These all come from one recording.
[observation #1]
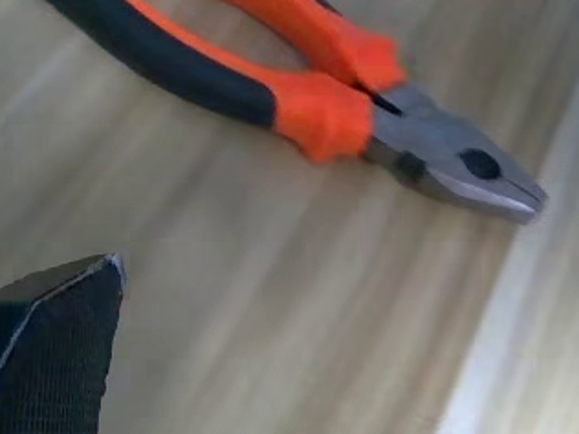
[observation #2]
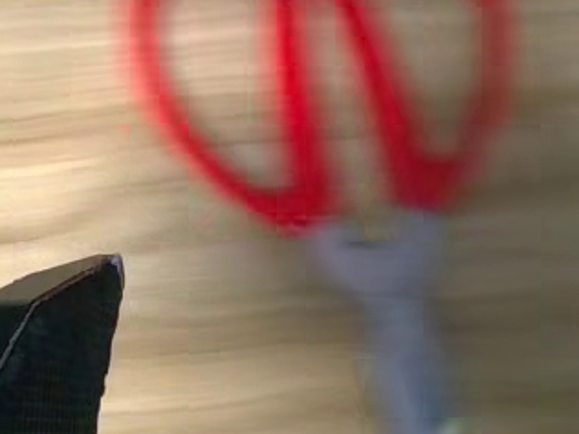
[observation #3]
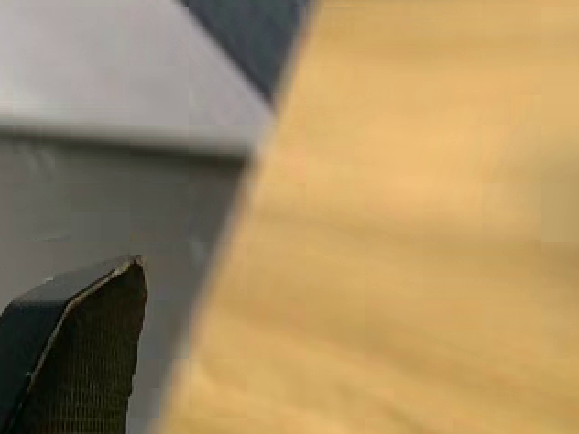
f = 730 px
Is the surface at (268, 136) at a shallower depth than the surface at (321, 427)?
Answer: No
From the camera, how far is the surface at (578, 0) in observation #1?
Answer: 27.3 cm
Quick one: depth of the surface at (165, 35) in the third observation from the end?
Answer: 19.7 cm
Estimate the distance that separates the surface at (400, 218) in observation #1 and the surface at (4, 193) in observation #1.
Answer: 10.9 cm
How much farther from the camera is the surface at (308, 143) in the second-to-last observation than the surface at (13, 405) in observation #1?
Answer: 10.6 cm
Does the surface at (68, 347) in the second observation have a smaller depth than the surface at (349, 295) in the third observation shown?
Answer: Yes
